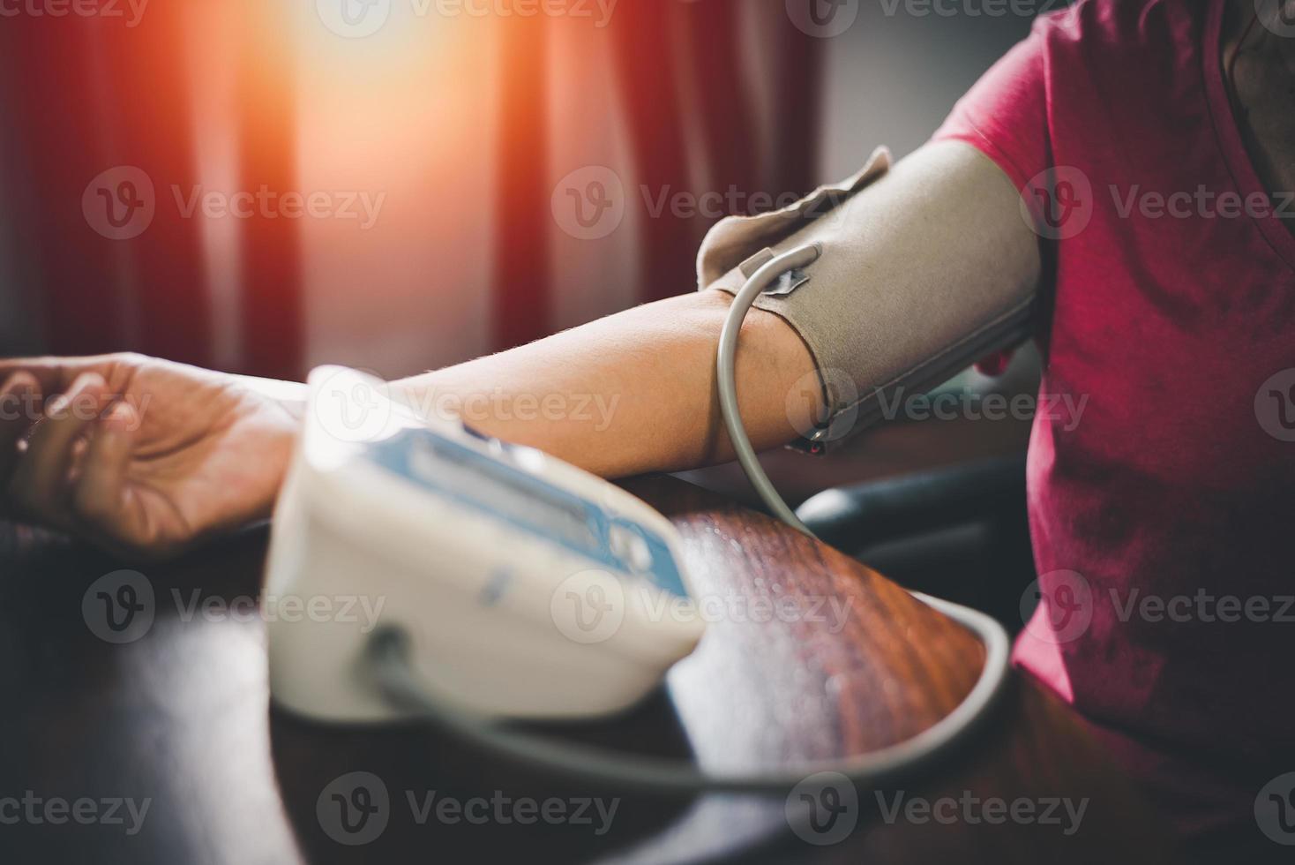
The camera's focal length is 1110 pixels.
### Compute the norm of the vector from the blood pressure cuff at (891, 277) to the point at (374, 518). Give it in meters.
0.261 meters

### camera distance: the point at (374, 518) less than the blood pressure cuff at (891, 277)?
yes

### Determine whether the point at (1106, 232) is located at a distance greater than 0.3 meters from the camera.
yes

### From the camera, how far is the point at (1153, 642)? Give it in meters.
0.470 meters

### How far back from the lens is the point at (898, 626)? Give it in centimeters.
31.3 centimeters

